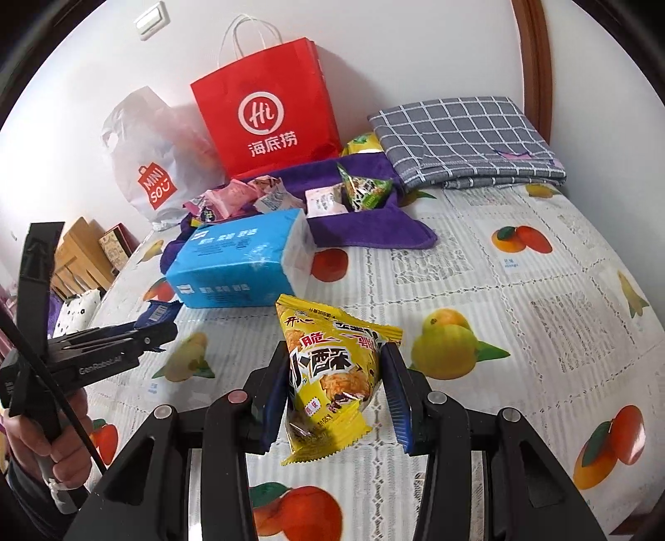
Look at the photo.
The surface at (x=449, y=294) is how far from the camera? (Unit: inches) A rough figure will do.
The surface at (x=449, y=294) sits about 8 in away.
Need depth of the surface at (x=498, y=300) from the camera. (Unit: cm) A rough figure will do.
I'd estimate 19 cm.
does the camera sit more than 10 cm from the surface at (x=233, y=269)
Yes
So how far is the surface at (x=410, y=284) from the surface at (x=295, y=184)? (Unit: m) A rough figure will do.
That's roughly 0.31 m.
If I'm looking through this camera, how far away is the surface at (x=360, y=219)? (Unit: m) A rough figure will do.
The camera is 0.27 m from the surface at (x=360, y=219).
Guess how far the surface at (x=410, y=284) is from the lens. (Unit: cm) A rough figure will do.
Close to 23 cm.
